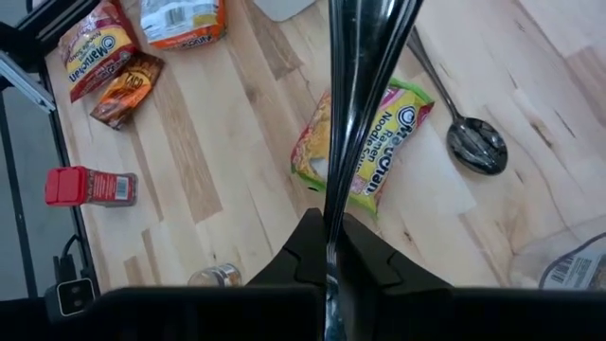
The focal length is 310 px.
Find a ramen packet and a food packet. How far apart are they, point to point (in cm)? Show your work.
Ramen packet: at (98, 47), depth ≈ 44.3 cm
Food packet: at (129, 89), depth ≈ 46.0 cm
Offset in the image plane ≈ 6.7 cm
Depth offset = 46.0 - 44.3 = 1.7 cm
Distance = sqrt(offset in the image plane^2 + depth offset^2) = sqrt(6.7^2 + 1.7^2) = 6.9 cm
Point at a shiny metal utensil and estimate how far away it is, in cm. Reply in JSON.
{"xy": [371, 23], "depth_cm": 7.4}
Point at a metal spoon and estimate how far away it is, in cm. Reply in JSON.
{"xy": [476, 142], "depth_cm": 28.4}
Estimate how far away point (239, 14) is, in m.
0.420
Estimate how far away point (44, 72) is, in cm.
54.0
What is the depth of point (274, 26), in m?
0.399
